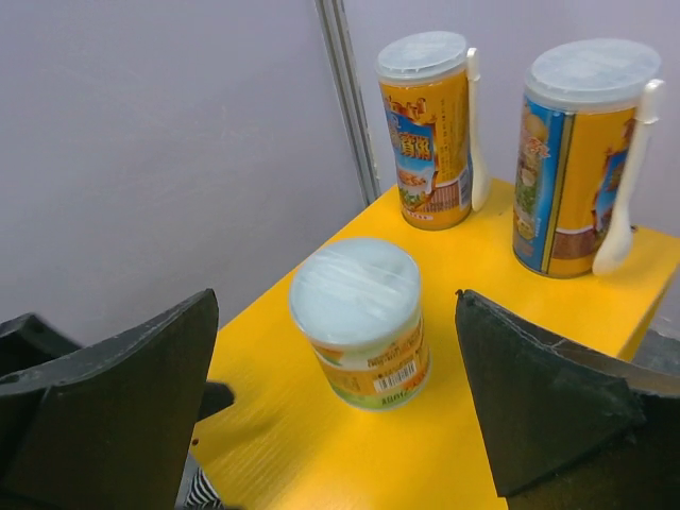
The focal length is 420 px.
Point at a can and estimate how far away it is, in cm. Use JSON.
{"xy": [584, 84], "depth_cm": 21.1}
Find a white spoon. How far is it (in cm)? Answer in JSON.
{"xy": [617, 243], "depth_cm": 25.8}
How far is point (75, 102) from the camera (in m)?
0.494
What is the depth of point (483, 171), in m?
0.329
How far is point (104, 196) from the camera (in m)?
0.556
